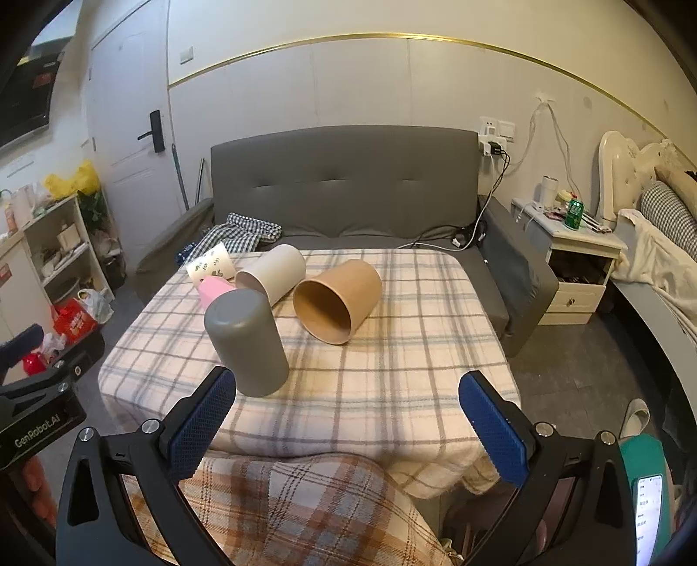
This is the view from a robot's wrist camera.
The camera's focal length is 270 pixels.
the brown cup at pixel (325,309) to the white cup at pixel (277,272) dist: 3.5 in
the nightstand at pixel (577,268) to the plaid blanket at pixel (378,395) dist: 52.7 in
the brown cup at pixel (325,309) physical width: 3.2 in
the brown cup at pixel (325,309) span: 4.5 in
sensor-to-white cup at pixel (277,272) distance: 14.8 in
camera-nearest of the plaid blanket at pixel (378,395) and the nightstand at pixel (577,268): The plaid blanket
